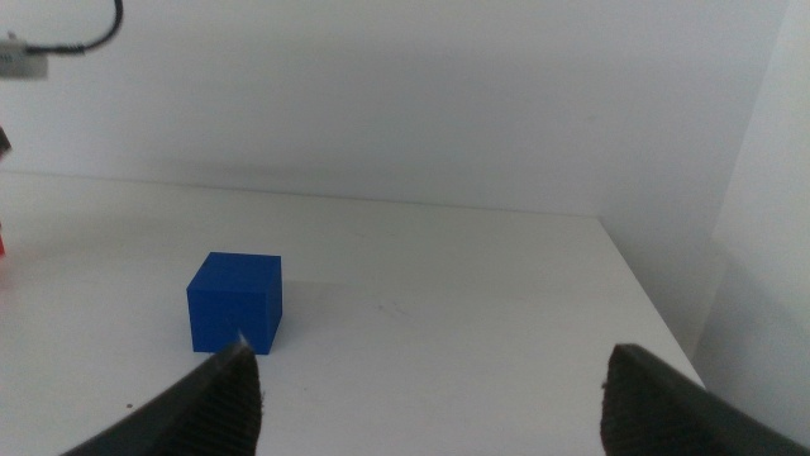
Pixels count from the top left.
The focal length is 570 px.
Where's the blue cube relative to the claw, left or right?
Left
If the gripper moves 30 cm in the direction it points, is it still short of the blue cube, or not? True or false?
False
